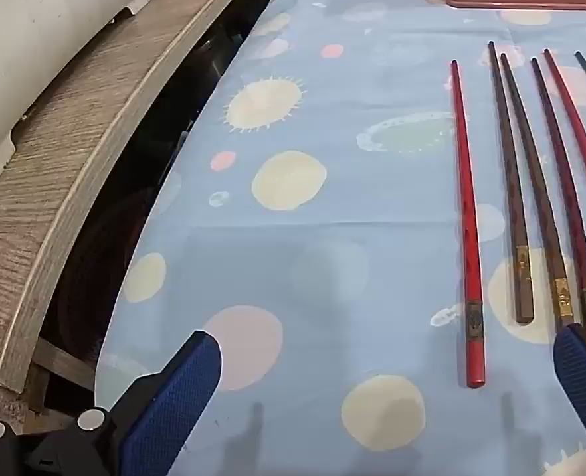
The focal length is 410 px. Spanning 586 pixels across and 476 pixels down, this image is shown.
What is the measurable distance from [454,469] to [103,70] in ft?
1.195

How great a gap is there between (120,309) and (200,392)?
0.155 meters

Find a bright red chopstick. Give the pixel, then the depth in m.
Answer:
(466, 218), 0.199 m

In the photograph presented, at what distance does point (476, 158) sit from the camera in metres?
0.220

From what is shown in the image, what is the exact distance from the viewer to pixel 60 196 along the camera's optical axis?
210 millimetres

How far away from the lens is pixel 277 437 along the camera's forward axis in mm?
169

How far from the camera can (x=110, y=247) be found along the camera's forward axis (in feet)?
1.903

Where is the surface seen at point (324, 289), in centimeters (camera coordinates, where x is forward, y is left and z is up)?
(20.5, -1.5, -2.6)

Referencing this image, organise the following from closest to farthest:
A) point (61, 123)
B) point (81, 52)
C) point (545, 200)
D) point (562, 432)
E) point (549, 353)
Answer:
point (562, 432) → point (549, 353) → point (545, 200) → point (61, 123) → point (81, 52)

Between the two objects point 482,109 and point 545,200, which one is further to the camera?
point 482,109

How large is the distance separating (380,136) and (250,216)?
97 mm

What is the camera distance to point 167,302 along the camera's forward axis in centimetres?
22.9

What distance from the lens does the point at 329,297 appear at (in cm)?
20.1

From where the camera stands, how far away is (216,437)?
0.578 ft

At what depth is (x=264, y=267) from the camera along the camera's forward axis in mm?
223

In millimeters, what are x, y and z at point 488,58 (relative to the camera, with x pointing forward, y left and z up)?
(270, -147, 141)

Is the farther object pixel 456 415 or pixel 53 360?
pixel 53 360

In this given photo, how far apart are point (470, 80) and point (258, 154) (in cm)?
16.2
